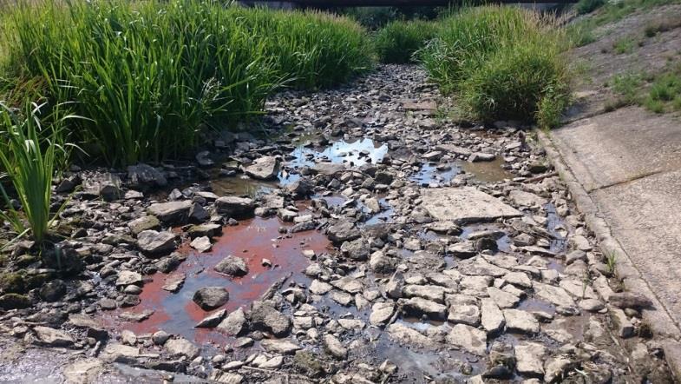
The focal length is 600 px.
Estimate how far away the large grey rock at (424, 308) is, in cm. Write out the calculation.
Edge pixels: (401, 304), (447, 312)
Actual span ≈ 25.8 cm
Span in pixels = √((447 - 401)² + (312 - 304)²) = 47 px
Distance = focal length × actual span / span in pixels = 600 × 25.8 / 47 = 329.4 cm
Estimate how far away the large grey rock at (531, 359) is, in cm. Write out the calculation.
Edge pixels: (529, 342), (529, 375)
Actual span ≈ 16.2 cm
Span in pixels = 375 - 342 = 33 px
Distance = focal length × actual span / span in pixels = 600 × 16.2 / 33 = 294.5 cm
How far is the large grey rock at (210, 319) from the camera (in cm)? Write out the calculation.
Edge pixels: (195, 327), (227, 310)
Actual span ≈ 18.7 cm
Span in pixels = √((227 - 195)² + (327 - 310)²) = 36 px
Distance = focal length × actual span / span in pixels = 600 × 18.7 / 36 = 311.7 cm
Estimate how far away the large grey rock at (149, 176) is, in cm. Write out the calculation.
Edge pixels: (127, 176), (165, 177)
Actual span ≈ 32.8 cm
Span in pixels = √((165 - 127)² + (177 - 176)²) = 38 px
Distance = focal length × actual span / span in pixels = 600 × 32.8 / 38 = 517.9 cm
